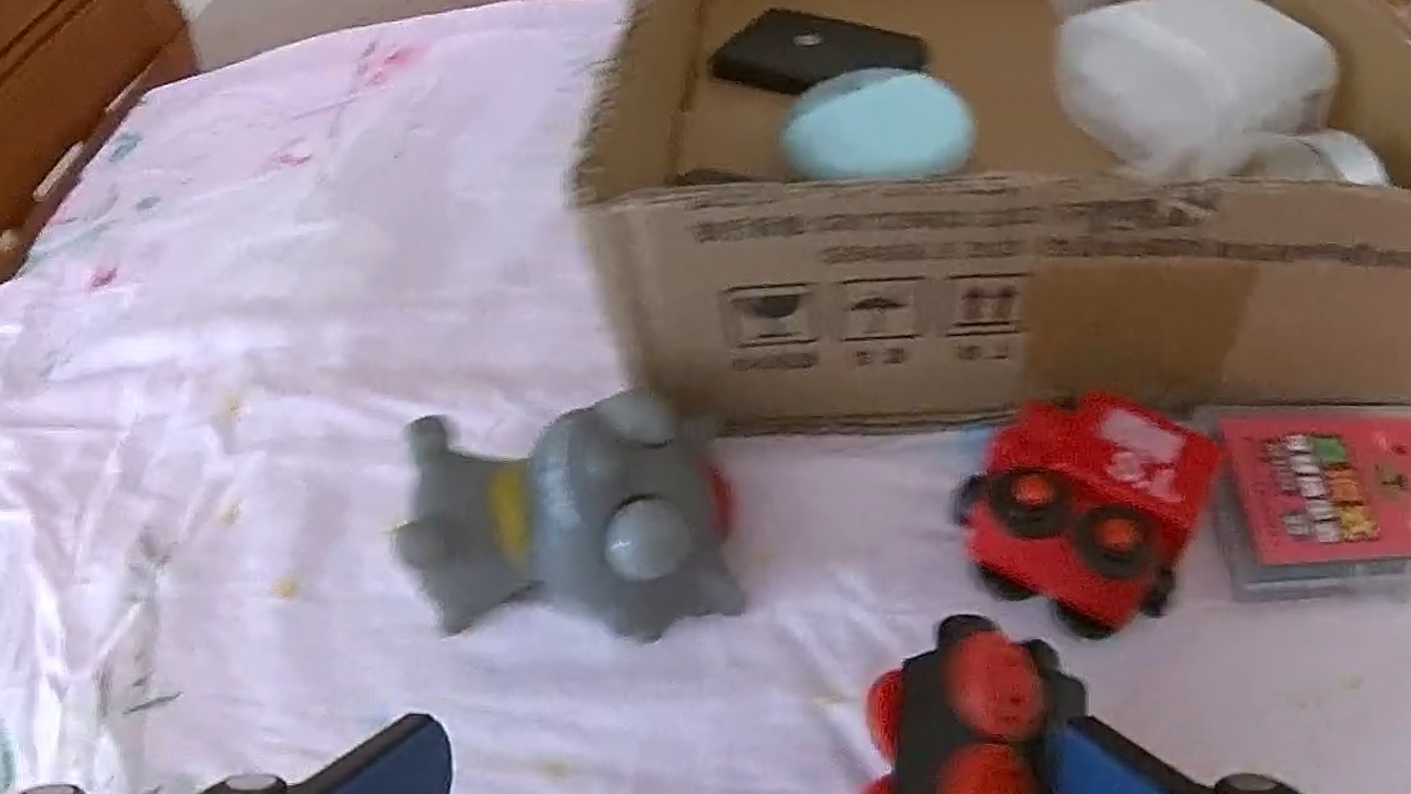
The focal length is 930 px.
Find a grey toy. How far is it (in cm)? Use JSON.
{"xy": [611, 518], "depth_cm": 18.8}
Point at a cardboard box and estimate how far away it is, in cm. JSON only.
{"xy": [764, 305], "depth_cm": 20.1}
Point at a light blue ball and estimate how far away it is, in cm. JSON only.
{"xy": [861, 124], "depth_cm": 25.2}
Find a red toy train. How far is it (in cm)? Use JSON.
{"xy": [1083, 507], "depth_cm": 19.2}
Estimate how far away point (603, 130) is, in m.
0.195
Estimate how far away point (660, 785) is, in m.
0.191
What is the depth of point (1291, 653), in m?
0.193
